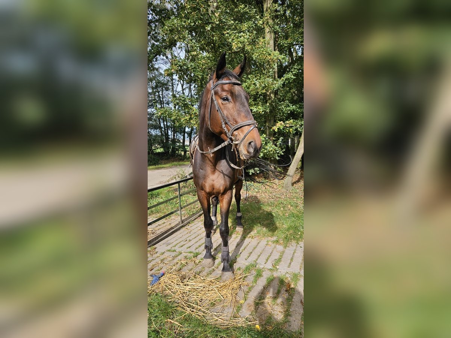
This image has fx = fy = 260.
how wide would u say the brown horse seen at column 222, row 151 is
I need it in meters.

Looks like 0.61 m.

